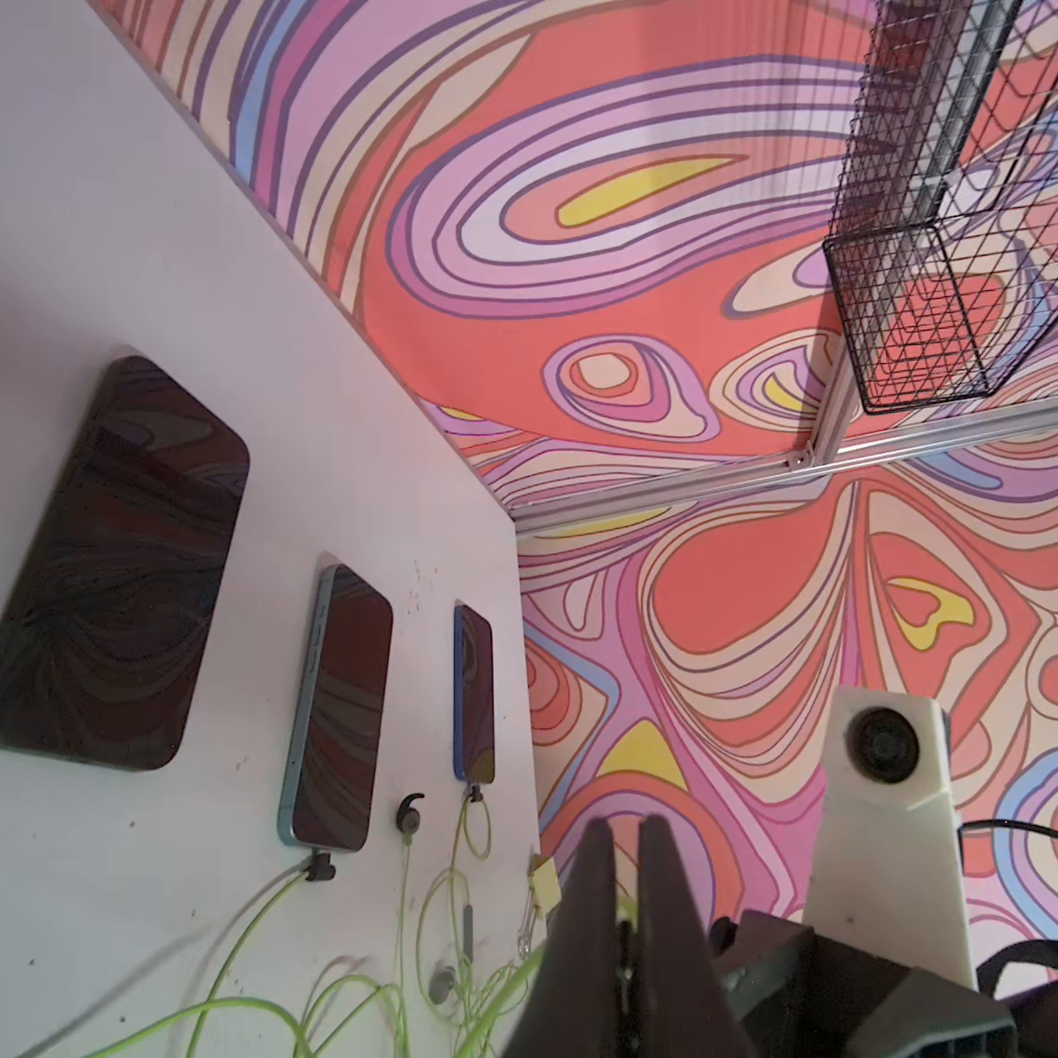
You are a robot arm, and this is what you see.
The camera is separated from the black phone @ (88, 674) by 8 inches.
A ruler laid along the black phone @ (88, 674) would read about 6 inches.
